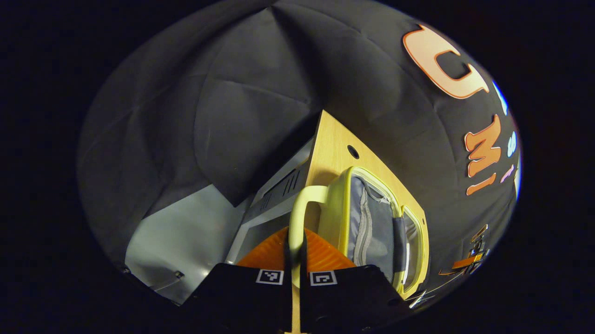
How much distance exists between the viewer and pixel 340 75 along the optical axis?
0.36 metres

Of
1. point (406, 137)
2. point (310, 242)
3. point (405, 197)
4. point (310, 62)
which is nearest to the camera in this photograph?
point (310, 242)

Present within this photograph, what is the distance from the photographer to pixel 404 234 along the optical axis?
25.1 cm

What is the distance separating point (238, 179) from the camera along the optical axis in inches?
29.65

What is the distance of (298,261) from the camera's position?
99 millimetres

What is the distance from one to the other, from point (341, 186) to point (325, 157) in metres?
0.18

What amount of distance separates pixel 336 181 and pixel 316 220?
0.08 metres

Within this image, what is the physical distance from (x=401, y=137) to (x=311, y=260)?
60.4 cm

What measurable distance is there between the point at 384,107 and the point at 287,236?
52.6cm

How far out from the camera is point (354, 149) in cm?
51.9

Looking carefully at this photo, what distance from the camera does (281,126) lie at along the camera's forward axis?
554 millimetres

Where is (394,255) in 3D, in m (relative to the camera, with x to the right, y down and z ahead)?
(0.214, 0.213, 0.219)

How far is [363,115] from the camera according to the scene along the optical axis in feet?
1.56

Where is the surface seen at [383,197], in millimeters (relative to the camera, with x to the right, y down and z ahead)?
(218, 81, 324)

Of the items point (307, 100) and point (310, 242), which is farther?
point (307, 100)

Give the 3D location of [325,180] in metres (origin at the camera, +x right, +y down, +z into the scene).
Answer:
(0.064, 0.028, 0.323)

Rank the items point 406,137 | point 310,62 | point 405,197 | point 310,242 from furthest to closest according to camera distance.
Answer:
point 405,197
point 406,137
point 310,62
point 310,242

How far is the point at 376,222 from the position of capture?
0.25 meters

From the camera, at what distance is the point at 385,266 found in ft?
0.64

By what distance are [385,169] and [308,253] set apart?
26.31 inches

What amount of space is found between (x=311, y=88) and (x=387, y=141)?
38.5 centimetres

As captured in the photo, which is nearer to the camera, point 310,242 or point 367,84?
point 310,242
